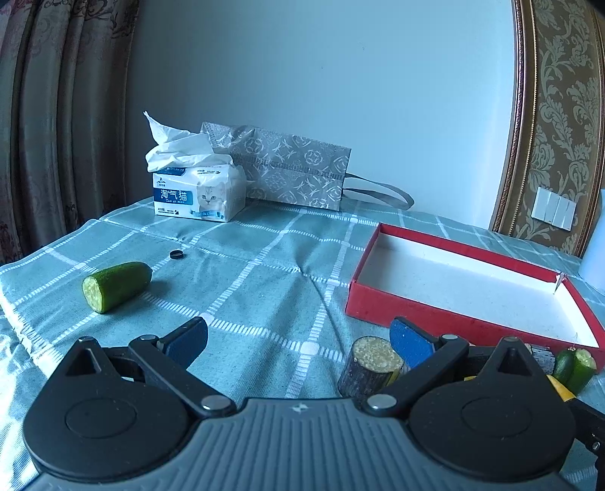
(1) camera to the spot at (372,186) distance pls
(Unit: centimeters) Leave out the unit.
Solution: 56.6
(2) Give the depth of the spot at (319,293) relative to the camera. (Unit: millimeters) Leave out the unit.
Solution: 268
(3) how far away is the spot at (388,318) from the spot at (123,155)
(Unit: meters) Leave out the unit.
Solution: 1.044
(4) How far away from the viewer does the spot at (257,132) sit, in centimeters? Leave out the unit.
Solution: 47.7
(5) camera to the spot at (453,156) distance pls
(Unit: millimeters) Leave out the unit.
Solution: 661
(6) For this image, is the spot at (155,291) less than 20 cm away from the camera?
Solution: no
